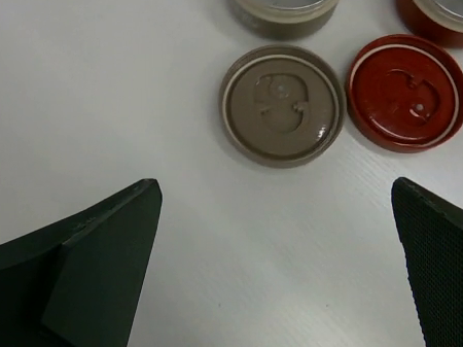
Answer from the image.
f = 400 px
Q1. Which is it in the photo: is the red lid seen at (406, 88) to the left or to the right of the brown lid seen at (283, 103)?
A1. right

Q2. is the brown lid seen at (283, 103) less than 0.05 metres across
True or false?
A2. false

